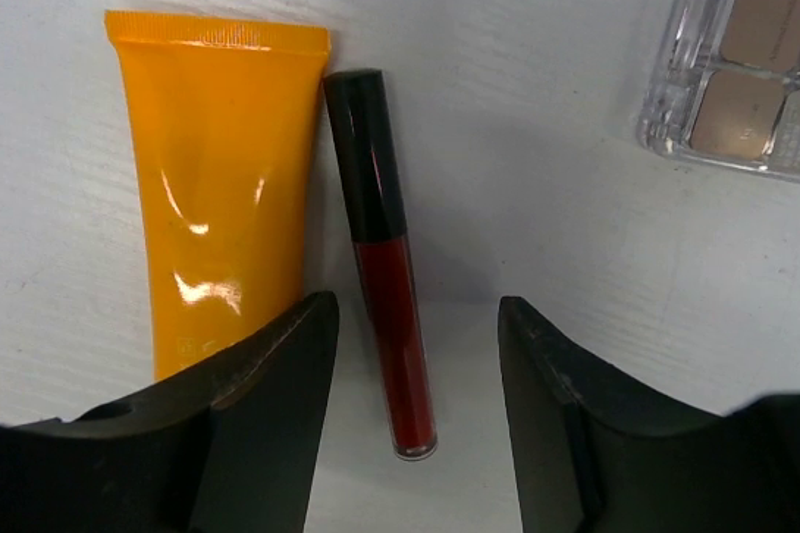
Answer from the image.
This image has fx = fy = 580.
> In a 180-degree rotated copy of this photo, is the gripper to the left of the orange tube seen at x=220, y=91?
yes
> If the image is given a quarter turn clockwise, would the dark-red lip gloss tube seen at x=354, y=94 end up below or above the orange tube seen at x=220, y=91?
below
